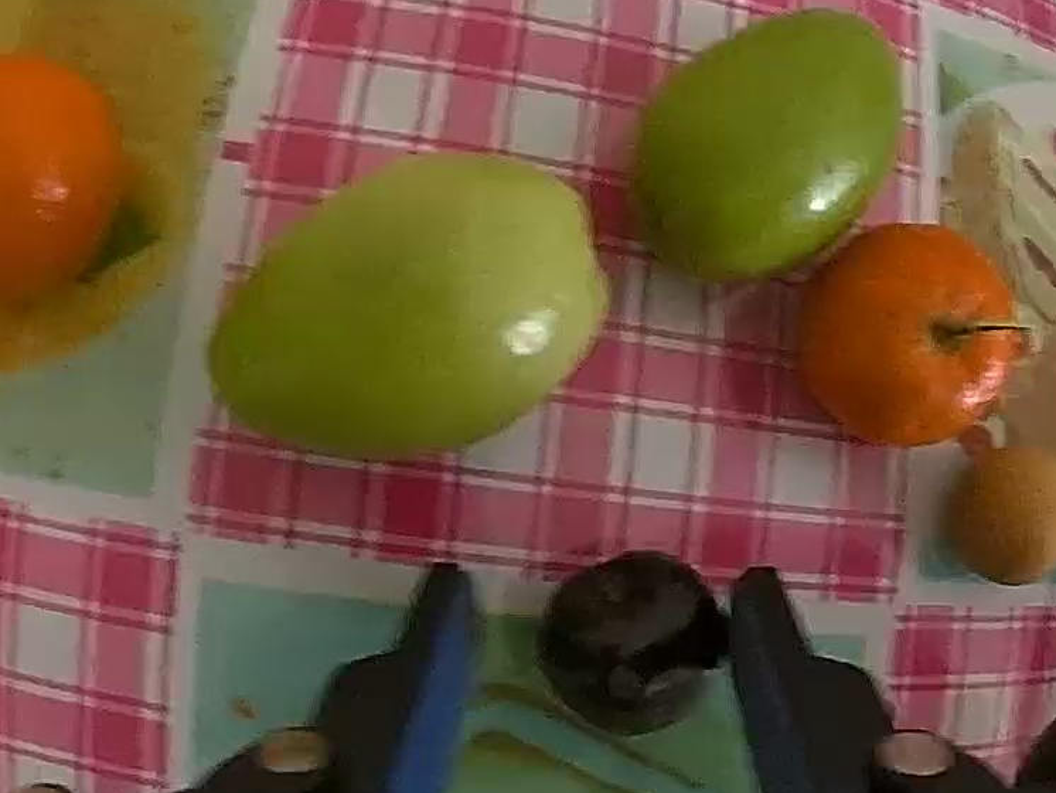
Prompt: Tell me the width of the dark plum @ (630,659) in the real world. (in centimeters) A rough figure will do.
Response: Approx. 3cm.

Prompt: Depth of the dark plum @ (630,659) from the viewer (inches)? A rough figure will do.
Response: Approx. 4in.

